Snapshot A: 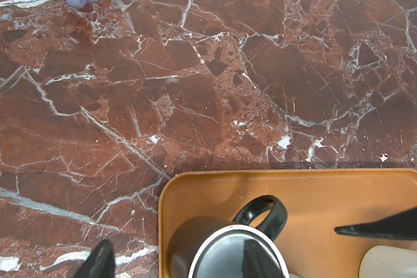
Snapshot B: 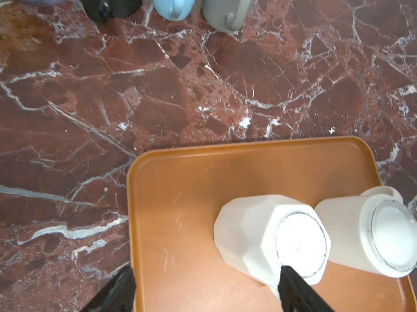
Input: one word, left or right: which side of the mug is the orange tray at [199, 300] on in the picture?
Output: left
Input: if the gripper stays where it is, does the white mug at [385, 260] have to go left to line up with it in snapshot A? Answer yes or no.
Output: yes
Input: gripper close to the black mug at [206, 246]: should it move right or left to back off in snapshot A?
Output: left
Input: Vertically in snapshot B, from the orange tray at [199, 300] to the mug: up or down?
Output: up
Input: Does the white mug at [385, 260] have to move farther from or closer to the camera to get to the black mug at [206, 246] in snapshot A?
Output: closer
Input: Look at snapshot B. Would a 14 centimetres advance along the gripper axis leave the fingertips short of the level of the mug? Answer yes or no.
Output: no
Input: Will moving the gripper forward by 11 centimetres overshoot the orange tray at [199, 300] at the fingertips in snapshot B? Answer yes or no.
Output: yes
